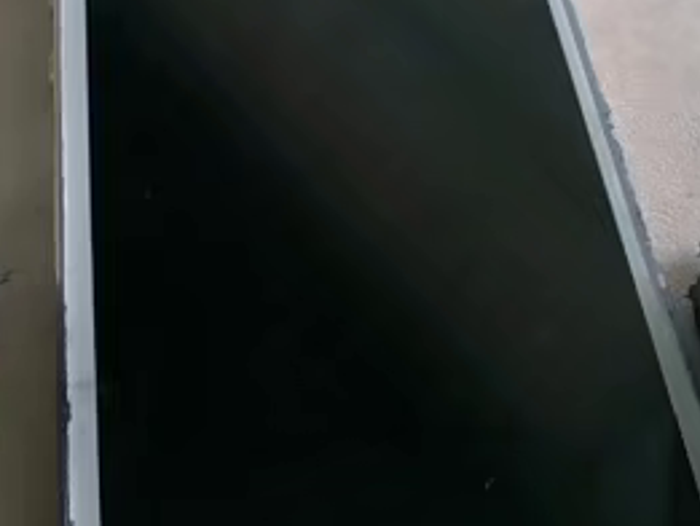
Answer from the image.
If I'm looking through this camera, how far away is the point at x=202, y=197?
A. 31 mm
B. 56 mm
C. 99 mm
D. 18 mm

C.

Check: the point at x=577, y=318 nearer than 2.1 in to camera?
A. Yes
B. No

B.

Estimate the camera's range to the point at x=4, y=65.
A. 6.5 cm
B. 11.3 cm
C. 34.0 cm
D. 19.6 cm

B.

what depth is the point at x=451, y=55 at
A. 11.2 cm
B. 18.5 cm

A.

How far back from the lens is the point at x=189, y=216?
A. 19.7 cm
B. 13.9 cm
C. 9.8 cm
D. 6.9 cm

C.

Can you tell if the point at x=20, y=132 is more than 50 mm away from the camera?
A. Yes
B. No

A.

